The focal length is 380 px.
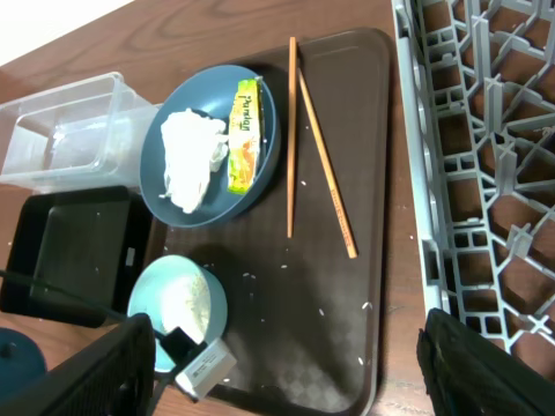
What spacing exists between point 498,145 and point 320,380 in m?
0.26

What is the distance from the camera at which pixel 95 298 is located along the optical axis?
0.53m

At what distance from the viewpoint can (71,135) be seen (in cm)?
66.5

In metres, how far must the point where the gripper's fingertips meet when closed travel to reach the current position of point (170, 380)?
0.21

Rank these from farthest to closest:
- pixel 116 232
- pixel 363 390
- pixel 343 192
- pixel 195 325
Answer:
pixel 116 232
pixel 195 325
pixel 343 192
pixel 363 390

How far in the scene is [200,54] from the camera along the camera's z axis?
0.55 metres

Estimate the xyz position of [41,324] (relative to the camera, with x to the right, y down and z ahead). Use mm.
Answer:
(-364, 179, 576)

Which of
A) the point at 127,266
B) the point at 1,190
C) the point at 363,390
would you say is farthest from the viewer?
the point at 1,190

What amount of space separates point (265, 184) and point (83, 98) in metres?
0.33

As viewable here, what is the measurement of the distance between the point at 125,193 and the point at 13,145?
271mm

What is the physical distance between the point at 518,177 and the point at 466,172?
3.9 cm

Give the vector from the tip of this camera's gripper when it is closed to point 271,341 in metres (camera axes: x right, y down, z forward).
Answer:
(-0.007, 0.101, 0.285)

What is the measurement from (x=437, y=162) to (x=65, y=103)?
1.762ft

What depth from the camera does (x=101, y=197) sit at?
0.56m

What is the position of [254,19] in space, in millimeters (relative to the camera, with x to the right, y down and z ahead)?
(-31, -260, 513)

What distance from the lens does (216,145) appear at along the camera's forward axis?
1.477ft

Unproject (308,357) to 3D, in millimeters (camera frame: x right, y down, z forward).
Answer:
(29, 142, 357)

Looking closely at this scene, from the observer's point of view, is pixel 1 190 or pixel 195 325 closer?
pixel 195 325

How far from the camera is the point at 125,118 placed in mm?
473

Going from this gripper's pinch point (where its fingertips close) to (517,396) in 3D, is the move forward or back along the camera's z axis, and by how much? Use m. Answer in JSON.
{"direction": "back", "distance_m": 0.037}

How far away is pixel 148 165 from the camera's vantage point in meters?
0.48

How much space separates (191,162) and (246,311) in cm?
19.2

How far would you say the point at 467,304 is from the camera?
296mm

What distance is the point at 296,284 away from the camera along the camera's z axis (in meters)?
0.38

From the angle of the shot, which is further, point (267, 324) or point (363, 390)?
point (267, 324)

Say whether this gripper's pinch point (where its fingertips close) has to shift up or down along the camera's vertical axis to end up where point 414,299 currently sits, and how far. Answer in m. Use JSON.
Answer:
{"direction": "down", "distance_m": 0.045}

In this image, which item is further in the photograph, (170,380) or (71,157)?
(71,157)
